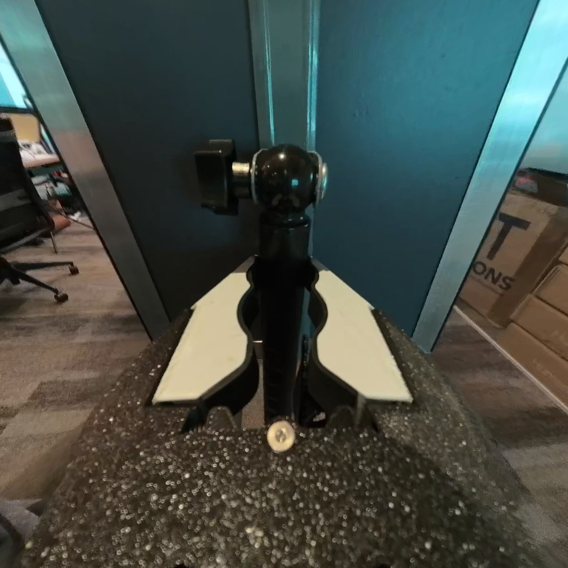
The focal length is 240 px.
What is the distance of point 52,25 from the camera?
0.440m

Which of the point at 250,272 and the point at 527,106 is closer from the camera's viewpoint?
the point at 250,272

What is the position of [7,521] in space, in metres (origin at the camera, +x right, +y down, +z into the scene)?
(-0.262, 0.225, 0.225)

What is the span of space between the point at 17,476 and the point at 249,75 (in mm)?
1464

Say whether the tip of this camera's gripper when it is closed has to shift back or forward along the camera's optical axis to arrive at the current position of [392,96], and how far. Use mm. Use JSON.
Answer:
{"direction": "forward", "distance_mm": 408}

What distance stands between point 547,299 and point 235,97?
65.53 inches

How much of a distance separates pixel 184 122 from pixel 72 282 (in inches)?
75.09

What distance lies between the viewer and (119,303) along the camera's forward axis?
162.9 centimetres

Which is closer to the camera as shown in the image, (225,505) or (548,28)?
(225,505)

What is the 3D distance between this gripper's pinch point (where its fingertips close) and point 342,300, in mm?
64

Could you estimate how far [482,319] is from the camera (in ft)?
5.386

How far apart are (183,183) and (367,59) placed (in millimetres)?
507

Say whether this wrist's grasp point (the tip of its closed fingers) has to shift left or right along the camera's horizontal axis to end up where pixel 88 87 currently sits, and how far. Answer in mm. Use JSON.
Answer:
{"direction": "left", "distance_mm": 405}

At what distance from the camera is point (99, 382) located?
114.9cm

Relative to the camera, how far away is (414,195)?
0.689 m

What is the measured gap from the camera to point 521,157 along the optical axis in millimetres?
654

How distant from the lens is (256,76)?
16.43 inches

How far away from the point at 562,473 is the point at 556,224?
3.716ft

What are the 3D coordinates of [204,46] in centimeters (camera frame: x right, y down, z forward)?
(-16.2, -48.2, 48.4)

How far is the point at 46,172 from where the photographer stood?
2.348 metres

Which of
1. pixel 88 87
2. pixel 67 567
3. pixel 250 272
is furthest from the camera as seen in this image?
pixel 88 87

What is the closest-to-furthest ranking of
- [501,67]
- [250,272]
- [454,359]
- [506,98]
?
[250,272]
[501,67]
[506,98]
[454,359]

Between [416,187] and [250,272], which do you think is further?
[416,187]

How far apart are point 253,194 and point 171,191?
24.64 inches

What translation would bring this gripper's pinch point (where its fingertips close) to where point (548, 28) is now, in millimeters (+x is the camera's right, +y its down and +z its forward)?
(575, -539, 365)

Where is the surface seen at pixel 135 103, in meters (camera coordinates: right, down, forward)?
(-0.323, -0.393, 0.518)

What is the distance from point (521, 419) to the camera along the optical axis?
3.542ft
